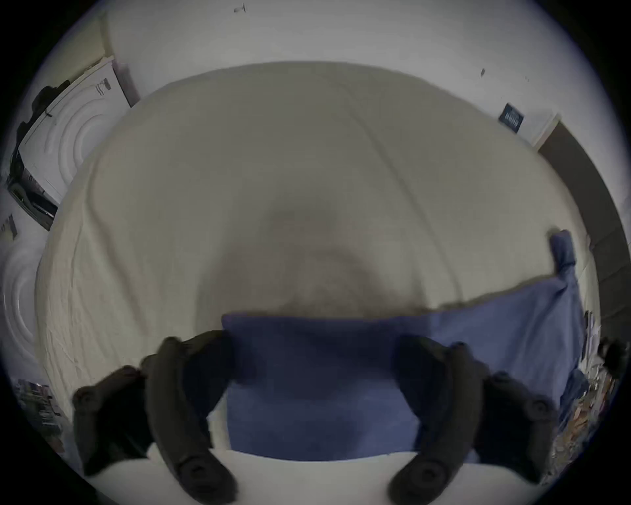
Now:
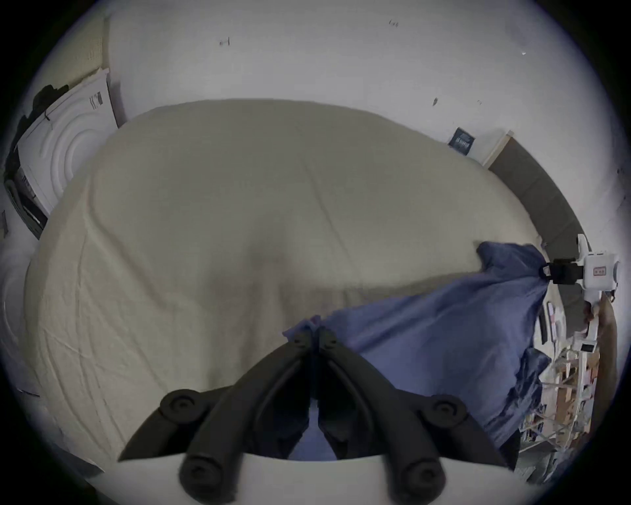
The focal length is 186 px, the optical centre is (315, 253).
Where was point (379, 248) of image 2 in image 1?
[476, 246]
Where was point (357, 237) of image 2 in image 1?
[449, 228]
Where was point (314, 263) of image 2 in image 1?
[395, 270]
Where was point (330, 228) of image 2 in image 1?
[413, 209]
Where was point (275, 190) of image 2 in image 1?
[322, 149]
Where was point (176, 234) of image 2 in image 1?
[169, 221]
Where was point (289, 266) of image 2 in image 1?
[354, 276]
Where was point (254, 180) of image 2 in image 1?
[288, 136]
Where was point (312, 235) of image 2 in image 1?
[388, 221]
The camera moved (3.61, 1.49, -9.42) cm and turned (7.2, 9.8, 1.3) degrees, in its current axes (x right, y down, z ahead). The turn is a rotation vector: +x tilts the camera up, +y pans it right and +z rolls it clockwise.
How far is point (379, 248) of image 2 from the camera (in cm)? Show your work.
In image 1: (476, 246)
Lens distortion: too large to triangulate
Estimated depth ≈ 24.9 cm
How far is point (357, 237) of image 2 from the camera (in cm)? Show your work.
In image 1: (449, 228)
Lens distortion: too large to triangulate
Estimated depth ≈ 25.0 cm
